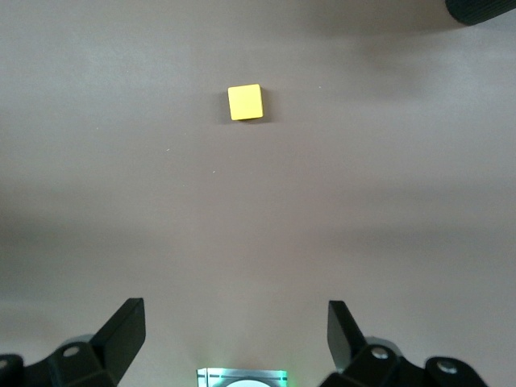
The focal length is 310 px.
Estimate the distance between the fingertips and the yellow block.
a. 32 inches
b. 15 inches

b. 15 inches

